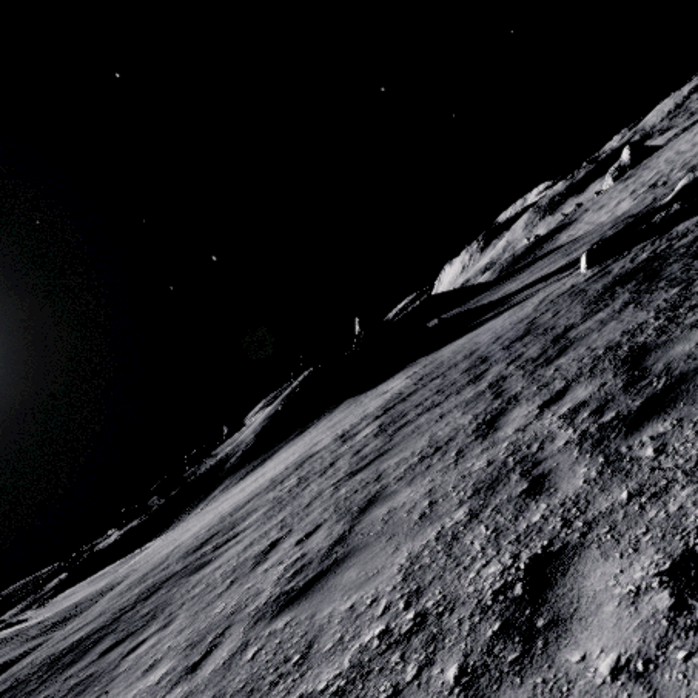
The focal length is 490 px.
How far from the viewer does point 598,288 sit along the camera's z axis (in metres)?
12.6

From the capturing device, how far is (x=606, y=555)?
314cm

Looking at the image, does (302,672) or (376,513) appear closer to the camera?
(302,672)

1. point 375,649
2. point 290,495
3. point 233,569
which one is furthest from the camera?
point 290,495

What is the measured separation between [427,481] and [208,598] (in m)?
4.03

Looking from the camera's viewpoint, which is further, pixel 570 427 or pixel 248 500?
pixel 248 500

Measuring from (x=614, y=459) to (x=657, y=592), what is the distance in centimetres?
171

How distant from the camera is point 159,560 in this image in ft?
49.8

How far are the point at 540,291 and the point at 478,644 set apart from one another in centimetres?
1927

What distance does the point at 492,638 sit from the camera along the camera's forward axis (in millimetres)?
3071

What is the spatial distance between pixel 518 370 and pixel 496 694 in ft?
24.2

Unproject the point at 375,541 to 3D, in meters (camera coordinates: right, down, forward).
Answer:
(0.31, 2.22, 5.71)

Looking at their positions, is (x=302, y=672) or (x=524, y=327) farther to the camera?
(x=524, y=327)

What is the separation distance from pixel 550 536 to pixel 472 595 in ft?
2.41

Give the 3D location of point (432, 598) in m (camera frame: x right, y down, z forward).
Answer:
(0.66, 1.97, 3.90)

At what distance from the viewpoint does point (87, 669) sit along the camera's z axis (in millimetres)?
8176

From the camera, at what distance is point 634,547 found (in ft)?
10.0

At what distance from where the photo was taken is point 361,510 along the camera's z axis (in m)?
7.13

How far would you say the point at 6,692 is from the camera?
9273mm

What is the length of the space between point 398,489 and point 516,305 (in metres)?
15.4

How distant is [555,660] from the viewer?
2627 mm

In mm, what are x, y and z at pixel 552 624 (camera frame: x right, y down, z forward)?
(1190, 1611, 2872)

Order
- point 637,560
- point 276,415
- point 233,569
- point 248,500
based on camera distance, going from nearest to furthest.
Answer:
point 637,560 → point 233,569 → point 248,500 → point 276,415
